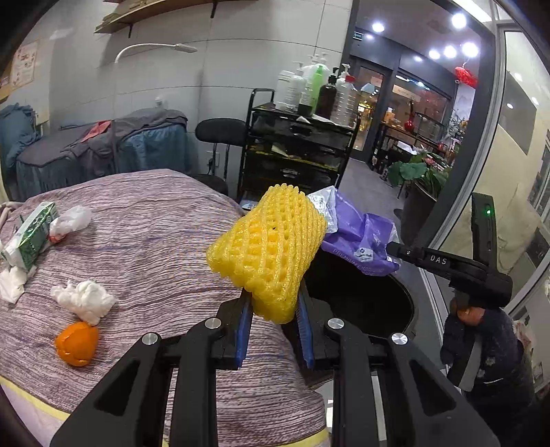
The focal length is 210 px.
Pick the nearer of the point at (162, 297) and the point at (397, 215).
the point at (162, 297)
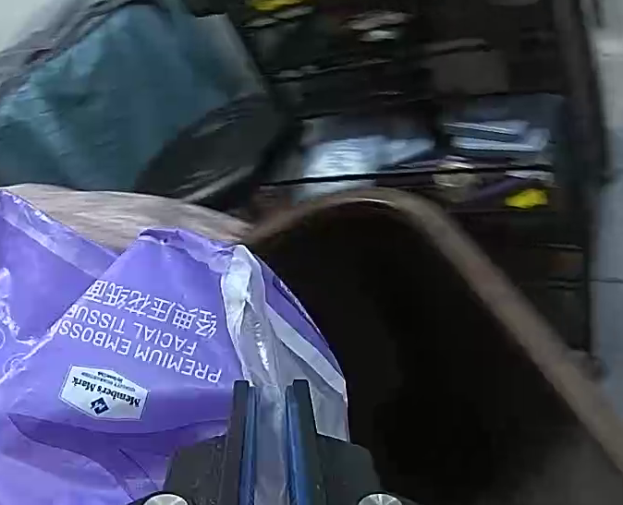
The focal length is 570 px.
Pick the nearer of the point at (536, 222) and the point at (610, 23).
the point at (536, 222)
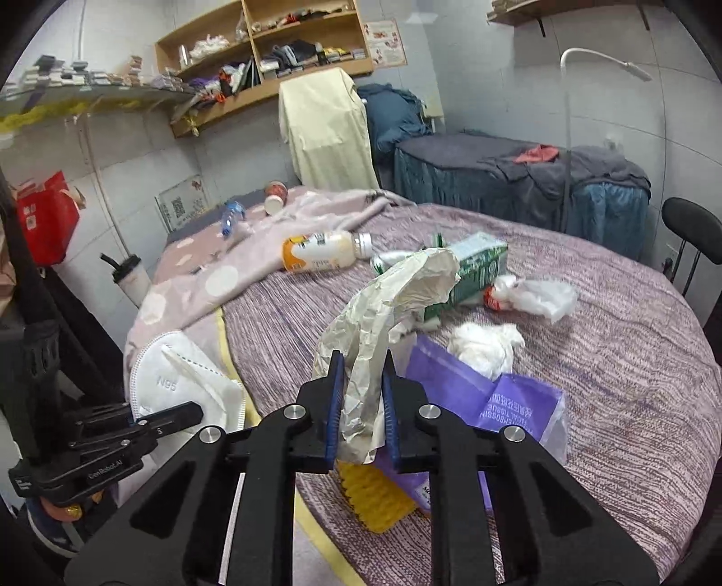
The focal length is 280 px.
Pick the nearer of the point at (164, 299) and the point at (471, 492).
the point at (471, 492)
